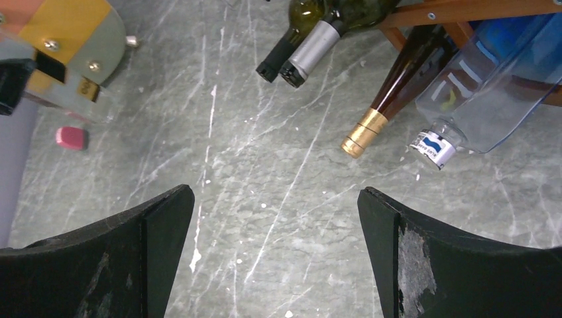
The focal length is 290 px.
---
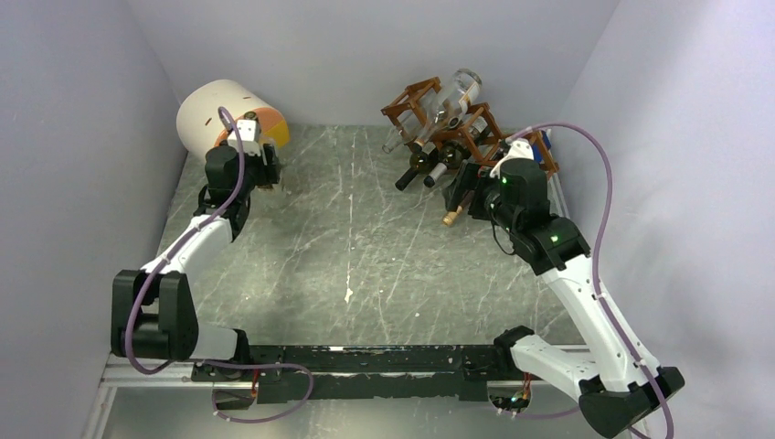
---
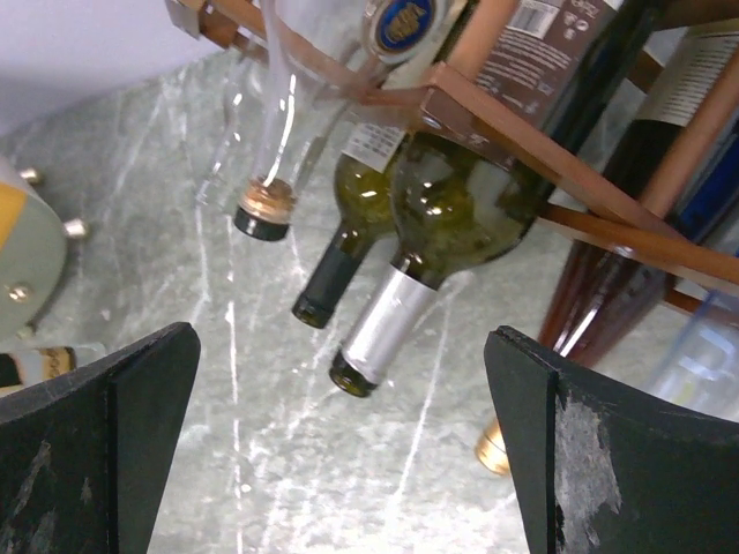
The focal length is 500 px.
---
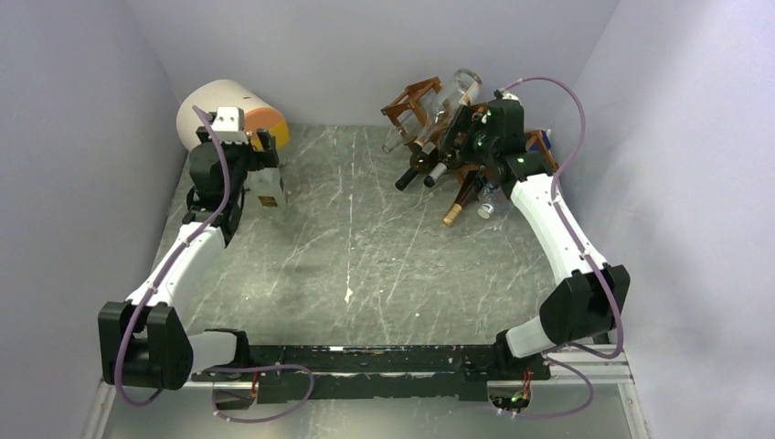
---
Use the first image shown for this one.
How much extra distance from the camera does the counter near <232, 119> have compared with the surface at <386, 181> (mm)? 100mm
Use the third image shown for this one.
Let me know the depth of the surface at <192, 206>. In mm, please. 524mm
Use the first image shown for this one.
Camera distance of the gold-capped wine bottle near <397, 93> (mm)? 336mm
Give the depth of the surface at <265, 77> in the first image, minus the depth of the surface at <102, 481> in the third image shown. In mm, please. 297mm
